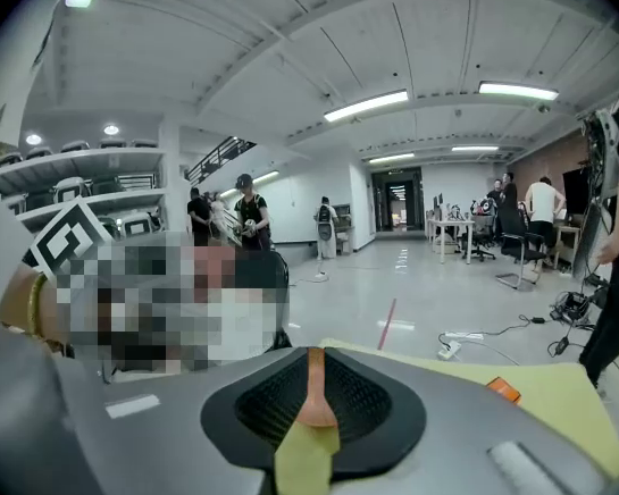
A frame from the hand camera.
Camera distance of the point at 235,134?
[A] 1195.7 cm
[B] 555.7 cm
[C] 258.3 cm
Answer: C
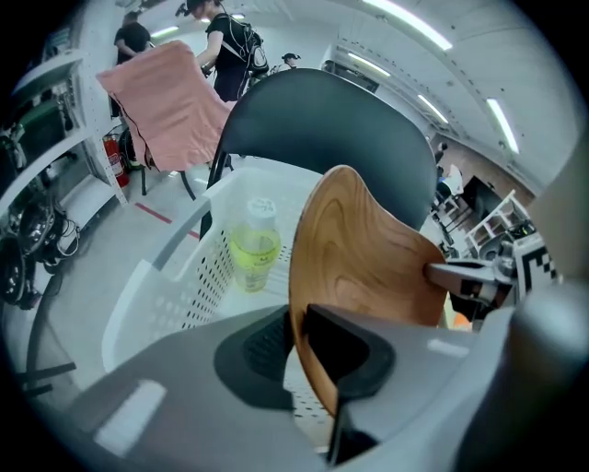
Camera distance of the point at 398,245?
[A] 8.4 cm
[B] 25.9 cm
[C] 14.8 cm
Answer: C
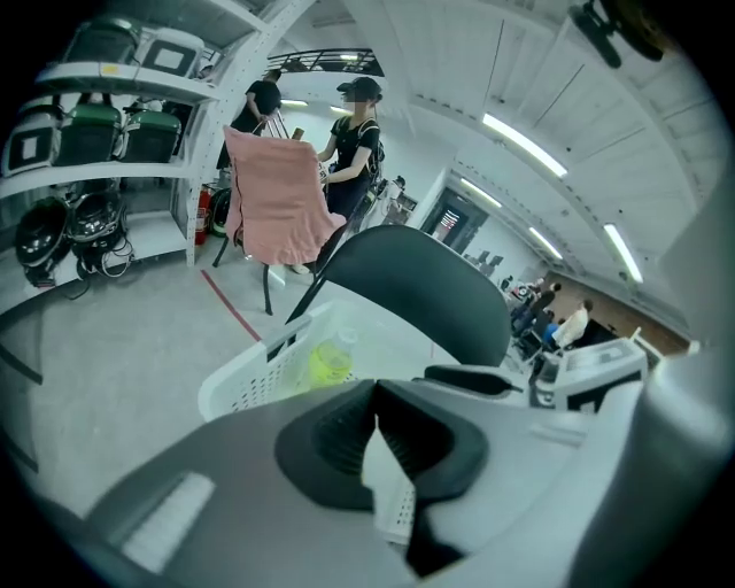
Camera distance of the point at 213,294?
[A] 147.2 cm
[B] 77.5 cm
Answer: B
